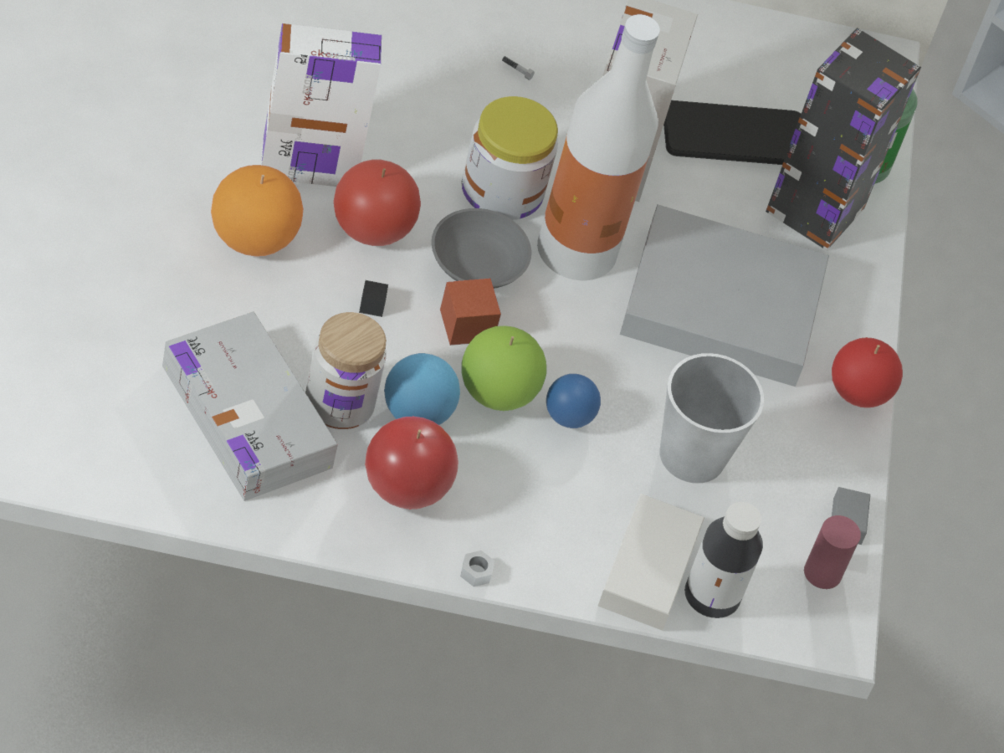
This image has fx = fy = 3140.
depth of the bolt located at (519, 68)
I need it in m.
3.04 metres

Length of the straight line joining the cup located at (707, 415) and pixel (775, 429), in m?
0.07 metres

How much is the distance from the bolt located at (519, 68) to pixel (453, 271), in m?
0.27 metres

